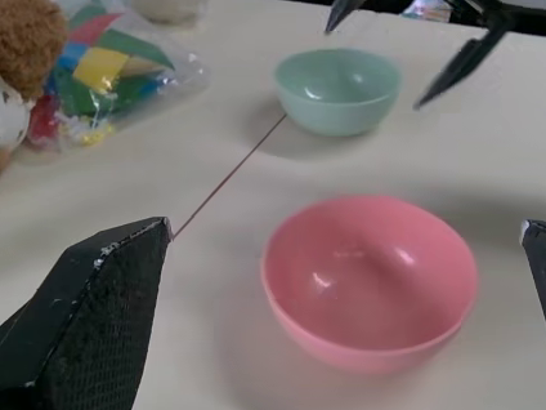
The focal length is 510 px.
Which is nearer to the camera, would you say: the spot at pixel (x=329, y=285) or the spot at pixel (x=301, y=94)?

The spot at pixel (x=329, y=285) is nearer.

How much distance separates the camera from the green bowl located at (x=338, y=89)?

Looks like 51.6 centimeters.

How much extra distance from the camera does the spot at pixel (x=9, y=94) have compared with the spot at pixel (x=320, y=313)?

by 8.8 centimeters

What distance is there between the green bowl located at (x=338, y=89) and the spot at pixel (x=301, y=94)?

That's roughly 3.8 centimeters.

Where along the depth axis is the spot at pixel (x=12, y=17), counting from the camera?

Around 36.0 centimeters.

